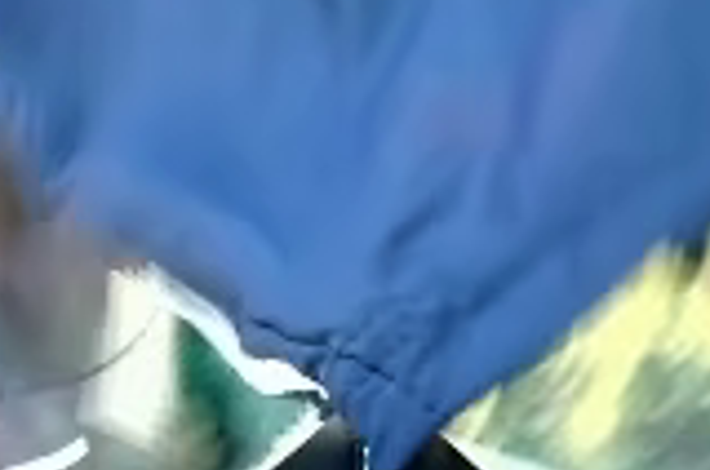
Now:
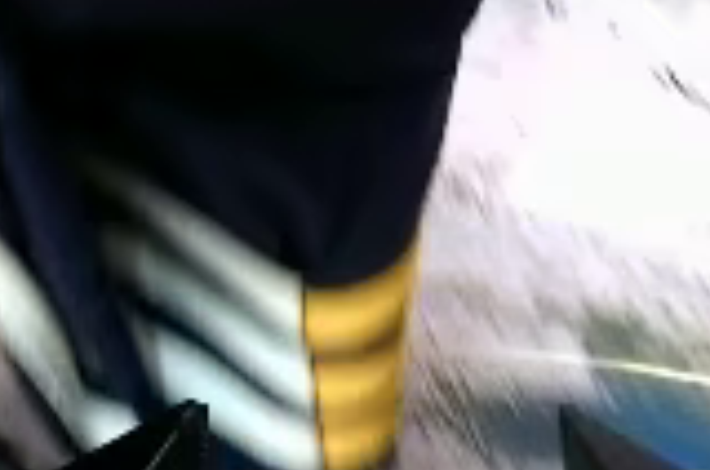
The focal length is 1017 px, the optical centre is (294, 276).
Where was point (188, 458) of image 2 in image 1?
on the gripper
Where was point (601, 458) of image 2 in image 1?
on the gripper
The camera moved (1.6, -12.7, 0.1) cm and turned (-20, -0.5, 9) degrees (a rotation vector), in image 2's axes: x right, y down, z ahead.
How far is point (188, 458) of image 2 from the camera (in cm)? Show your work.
Match in image 1: it moves with the camera, so can't triangulate
Depth: about 15.9 cm
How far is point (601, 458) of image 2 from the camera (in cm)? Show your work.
Match in image 1: it moves with the camera, so can't triangulate
Depth: about 14.1 cm
